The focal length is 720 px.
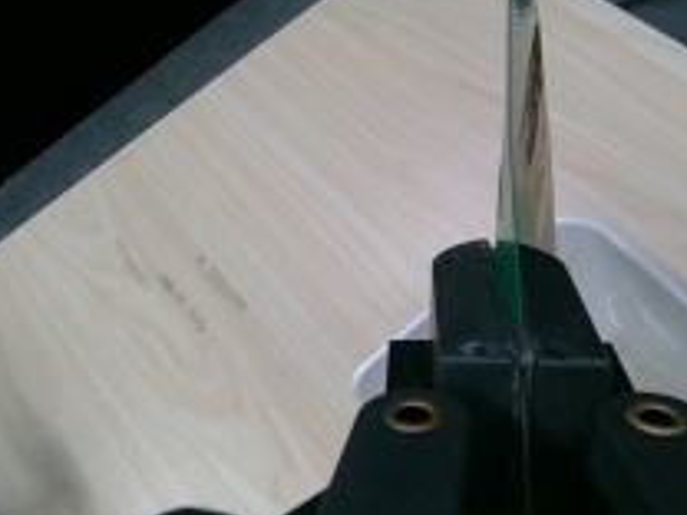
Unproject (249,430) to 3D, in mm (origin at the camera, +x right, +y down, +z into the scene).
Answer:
(-49, 93, 394)

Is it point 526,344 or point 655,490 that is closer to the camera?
point 655,490

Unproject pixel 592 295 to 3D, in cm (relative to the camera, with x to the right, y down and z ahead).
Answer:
(11.9, 1.8, 33.1)

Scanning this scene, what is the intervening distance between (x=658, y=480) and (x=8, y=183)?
1.47m

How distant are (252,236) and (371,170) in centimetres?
8.4

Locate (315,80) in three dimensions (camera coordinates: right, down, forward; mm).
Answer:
(-18, -122, 499)

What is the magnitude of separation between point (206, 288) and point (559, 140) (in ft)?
0.76

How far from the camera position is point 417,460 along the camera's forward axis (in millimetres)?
65

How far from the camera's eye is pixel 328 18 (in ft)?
1.72

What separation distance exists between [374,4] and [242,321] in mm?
254

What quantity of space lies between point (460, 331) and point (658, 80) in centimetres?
40.7

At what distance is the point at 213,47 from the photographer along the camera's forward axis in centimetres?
140.8

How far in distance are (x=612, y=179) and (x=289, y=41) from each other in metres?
0.25

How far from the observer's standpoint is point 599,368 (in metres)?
0.08

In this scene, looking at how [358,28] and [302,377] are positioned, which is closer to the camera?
[302,377]

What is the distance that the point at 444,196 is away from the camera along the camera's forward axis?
0.43m

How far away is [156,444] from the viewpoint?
0.41m

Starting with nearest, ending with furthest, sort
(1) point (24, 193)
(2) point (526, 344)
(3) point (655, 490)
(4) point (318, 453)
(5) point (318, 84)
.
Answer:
(3) point (655, 490) → (2) point (526, 344) → (4) point (318, 453) → (5) point (318, 84) → (1) point (24, 193)

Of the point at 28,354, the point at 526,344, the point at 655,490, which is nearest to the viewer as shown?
the point at 655,490

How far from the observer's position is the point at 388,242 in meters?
0.42

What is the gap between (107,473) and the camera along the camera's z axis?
15.97 inches

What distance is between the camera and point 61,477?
0.41 meters

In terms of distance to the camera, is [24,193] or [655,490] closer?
[655,490]
